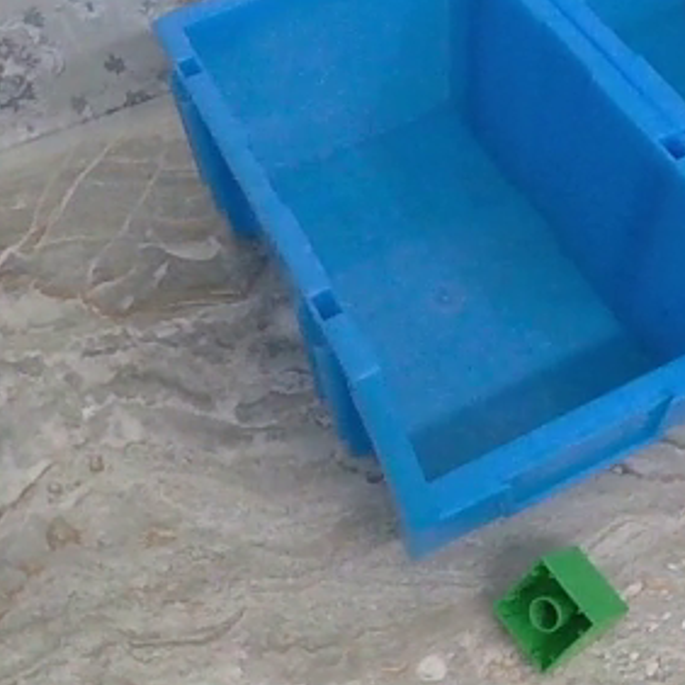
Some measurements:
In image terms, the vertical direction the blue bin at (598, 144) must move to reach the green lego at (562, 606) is down.
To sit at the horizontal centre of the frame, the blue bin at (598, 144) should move left.
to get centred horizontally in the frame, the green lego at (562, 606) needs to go left.
